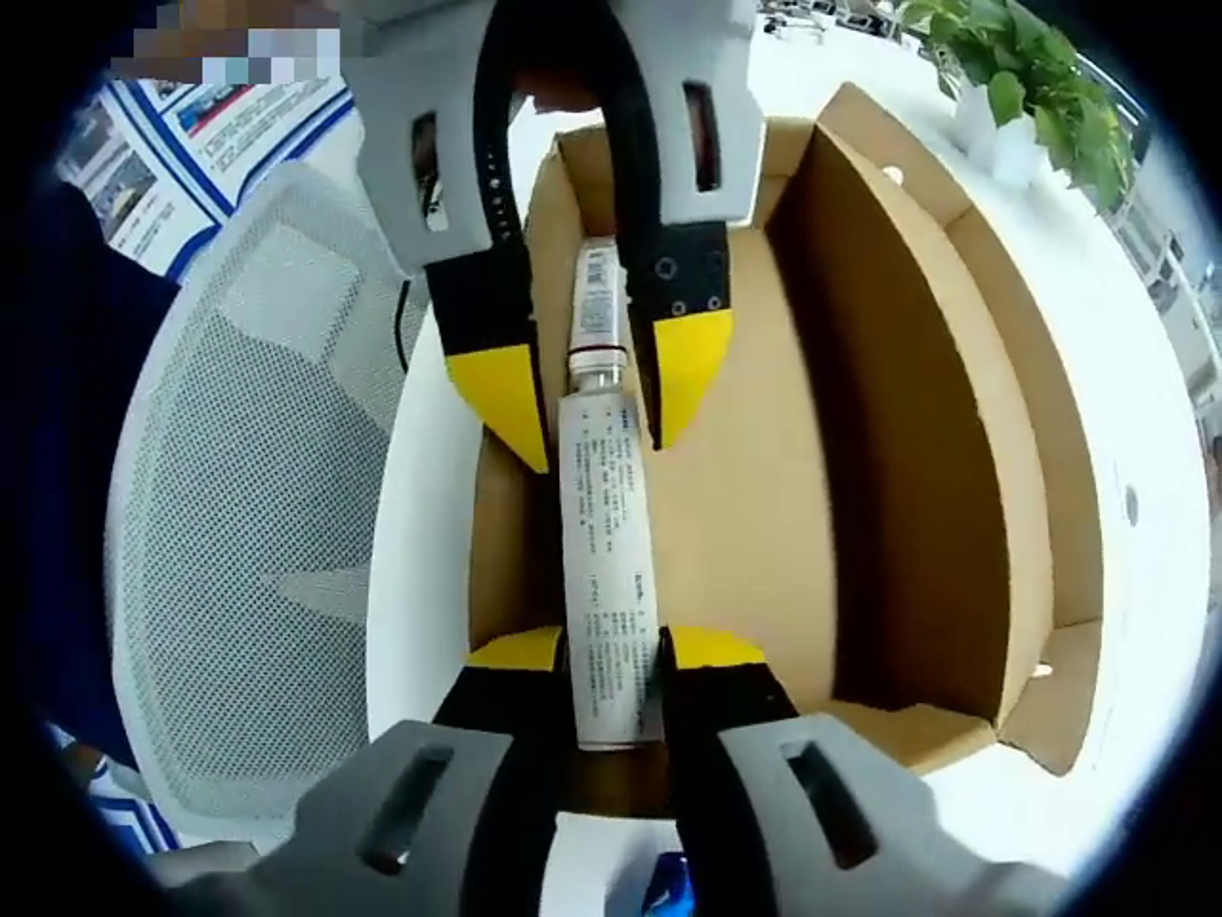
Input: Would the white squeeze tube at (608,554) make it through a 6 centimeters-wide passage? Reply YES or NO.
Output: YES
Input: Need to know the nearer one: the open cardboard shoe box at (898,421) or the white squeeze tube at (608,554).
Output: the white squeeze tube
